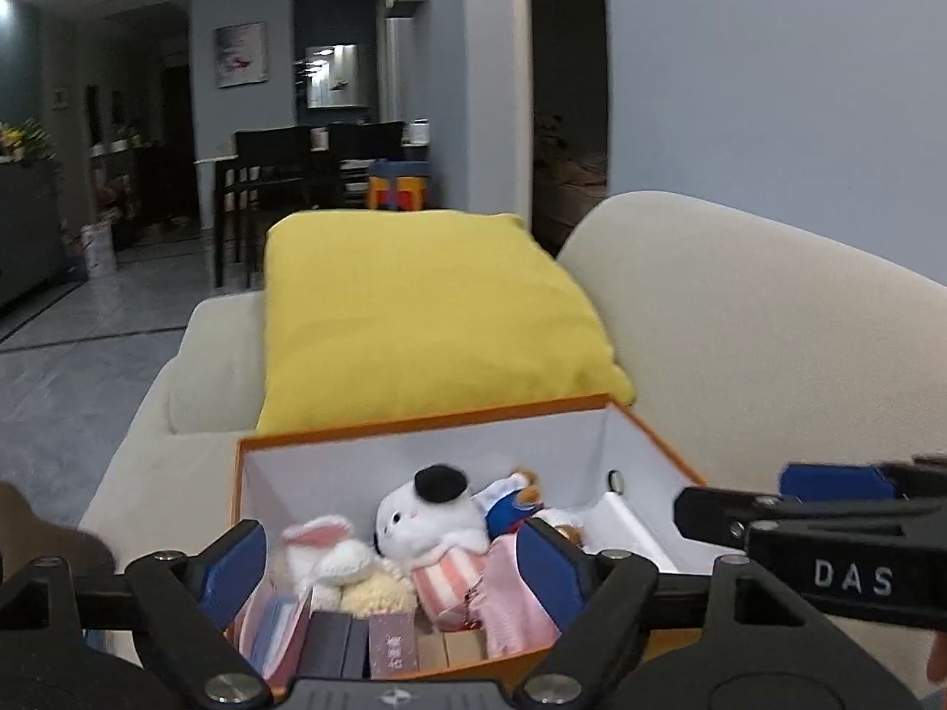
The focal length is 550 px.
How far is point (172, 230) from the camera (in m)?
4.546
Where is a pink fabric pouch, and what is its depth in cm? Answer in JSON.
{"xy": [515, 621], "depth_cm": 25.1}
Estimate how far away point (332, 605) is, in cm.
31.2
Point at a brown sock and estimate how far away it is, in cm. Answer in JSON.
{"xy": [24, 536], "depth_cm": 40.6}
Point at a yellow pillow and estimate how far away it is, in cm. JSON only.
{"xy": [393, 315], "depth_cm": 62.5}
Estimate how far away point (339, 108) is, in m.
4.198
